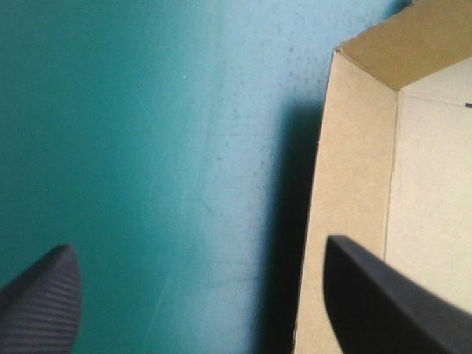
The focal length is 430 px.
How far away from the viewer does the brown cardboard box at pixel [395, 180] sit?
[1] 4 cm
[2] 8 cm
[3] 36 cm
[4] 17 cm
3
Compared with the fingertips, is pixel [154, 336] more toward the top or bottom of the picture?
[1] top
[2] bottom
2
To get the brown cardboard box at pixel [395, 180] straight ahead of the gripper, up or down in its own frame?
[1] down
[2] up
1
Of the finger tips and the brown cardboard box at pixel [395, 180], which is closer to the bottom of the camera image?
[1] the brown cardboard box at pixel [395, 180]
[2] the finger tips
2
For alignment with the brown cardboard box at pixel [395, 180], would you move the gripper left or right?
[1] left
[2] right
2
